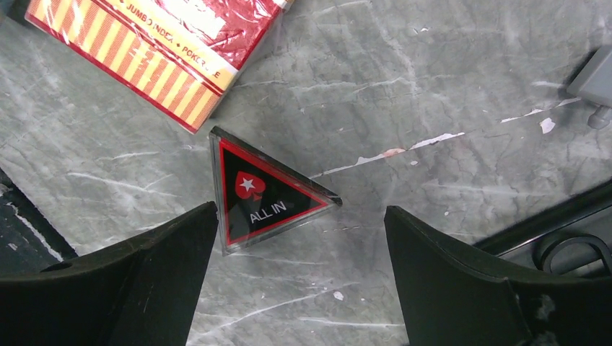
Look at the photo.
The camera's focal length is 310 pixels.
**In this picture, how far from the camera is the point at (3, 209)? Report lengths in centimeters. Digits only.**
16.4

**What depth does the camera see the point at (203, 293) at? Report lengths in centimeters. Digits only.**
19.3

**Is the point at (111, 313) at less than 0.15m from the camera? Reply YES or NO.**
YES.

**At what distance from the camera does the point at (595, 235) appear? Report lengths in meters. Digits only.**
0.145

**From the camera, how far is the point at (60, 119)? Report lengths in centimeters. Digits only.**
14.1

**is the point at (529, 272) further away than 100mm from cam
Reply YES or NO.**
NO.

